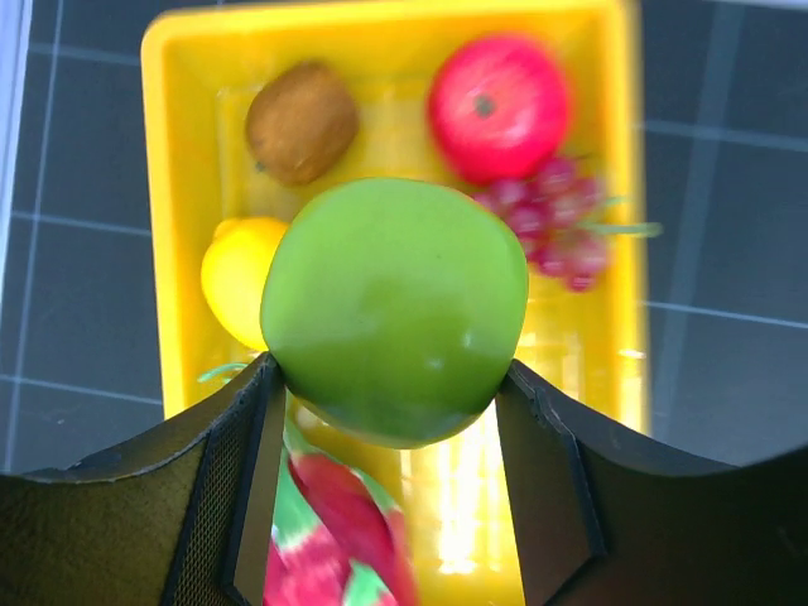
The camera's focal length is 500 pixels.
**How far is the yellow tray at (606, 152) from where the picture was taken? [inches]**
9.6 inches

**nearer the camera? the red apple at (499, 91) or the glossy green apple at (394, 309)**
the glossy green apple

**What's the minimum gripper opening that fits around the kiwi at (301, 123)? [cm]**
6.4 centimeters

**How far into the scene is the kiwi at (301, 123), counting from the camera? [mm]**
262 millimeters

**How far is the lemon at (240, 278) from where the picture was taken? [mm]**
252 millimeters

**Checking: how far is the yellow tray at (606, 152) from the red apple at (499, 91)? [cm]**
6.2 centimeters

